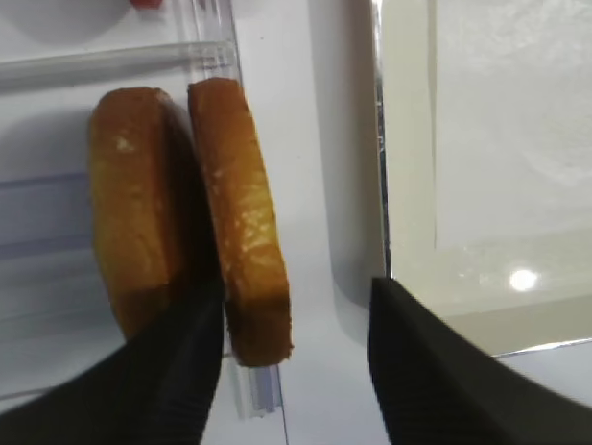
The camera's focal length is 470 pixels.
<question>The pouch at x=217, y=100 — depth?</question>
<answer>no pouch in view</answer>
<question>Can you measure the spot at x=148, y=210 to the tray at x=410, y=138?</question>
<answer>14.0 centimetres</answer>
